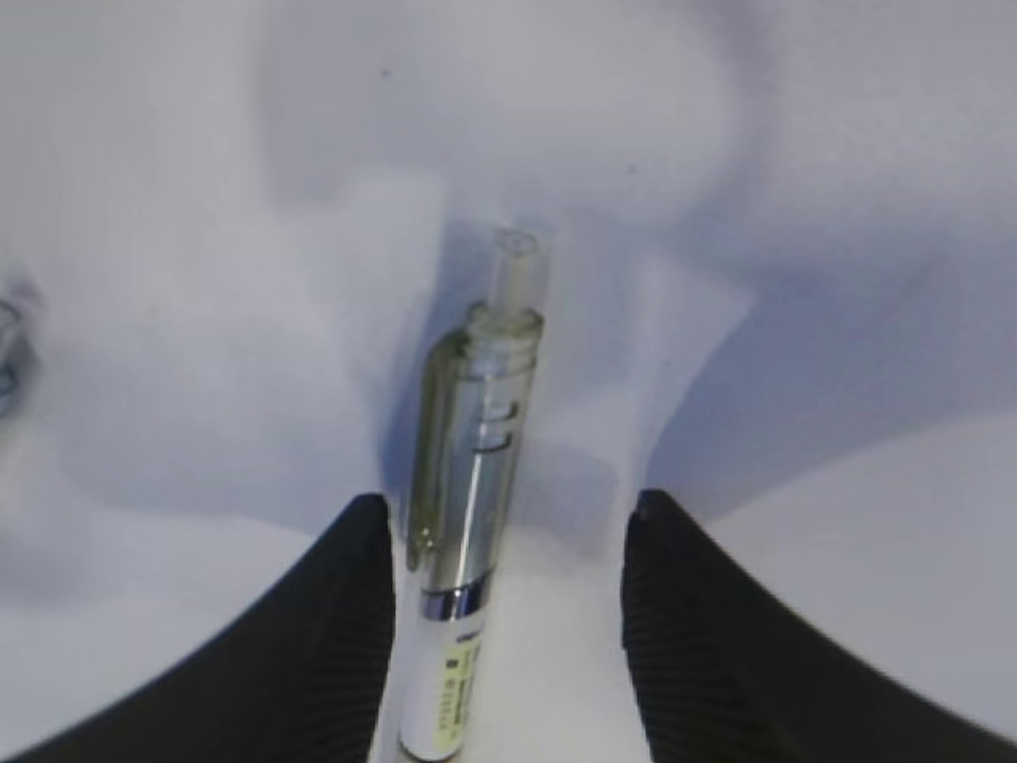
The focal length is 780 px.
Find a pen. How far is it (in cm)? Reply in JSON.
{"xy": [479, 374], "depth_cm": 10.8}
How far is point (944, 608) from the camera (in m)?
0.13
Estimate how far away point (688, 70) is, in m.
0.10
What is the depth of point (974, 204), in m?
0.10
